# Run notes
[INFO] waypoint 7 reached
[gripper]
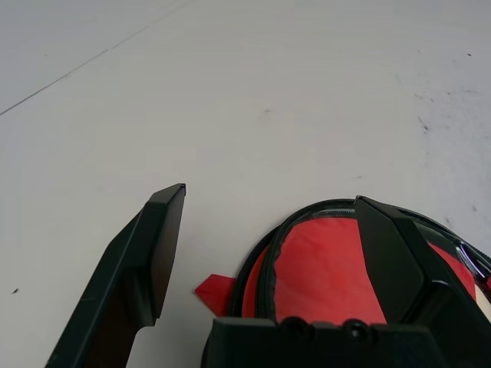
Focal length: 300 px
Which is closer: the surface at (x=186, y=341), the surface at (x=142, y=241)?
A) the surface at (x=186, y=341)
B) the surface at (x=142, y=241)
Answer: B) the surface at (x=142, y=241)
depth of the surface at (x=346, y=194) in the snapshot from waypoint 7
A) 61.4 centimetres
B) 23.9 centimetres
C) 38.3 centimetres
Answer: B) 23.9 centimetres
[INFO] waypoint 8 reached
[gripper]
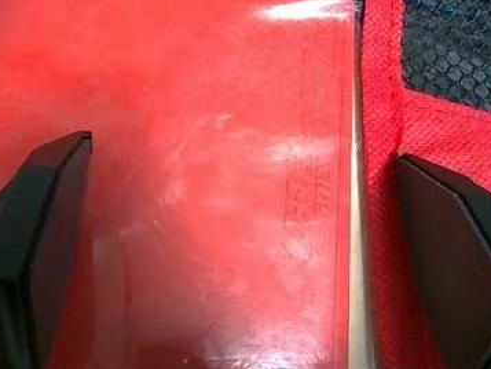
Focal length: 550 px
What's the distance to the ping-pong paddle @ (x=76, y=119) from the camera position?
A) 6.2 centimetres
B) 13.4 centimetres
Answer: B) 13.4 centimetres
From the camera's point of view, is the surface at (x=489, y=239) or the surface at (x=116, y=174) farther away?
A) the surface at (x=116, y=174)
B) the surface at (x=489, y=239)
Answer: A) the surface at (x=116, y=174)
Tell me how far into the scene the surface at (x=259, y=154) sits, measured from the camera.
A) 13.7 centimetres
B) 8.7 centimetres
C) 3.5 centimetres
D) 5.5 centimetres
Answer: A) 13.7 centimetres
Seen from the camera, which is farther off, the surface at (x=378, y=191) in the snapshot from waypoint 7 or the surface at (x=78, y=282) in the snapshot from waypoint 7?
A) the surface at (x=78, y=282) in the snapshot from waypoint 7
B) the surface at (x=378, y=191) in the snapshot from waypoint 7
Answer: B) the surface at (x=378, y=191) in the snapshot from waypoint 7
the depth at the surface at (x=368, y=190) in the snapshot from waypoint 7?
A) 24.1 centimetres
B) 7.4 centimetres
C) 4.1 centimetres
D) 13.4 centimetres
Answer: A) 24.1 centimetres
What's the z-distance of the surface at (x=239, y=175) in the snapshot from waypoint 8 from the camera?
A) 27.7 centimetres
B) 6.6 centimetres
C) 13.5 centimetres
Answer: C) 13.5 centimetres
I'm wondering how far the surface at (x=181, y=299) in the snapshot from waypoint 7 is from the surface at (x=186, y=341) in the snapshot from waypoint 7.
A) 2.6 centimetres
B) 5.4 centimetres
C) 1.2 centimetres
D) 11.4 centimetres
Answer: A) 2.6 centimetres
